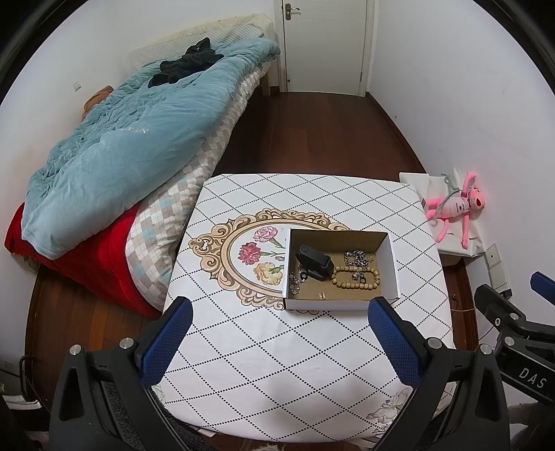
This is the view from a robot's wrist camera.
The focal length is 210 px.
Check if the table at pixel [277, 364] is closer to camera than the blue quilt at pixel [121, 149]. Yes.
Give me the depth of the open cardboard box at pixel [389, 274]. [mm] 316 millimeters.
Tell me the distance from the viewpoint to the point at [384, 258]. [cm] 33.8 centimeters.
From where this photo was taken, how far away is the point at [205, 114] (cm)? 53.8 centimeters.
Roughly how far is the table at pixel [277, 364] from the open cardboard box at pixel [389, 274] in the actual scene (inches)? 9.1 inches.
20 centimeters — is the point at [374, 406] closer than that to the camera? No.
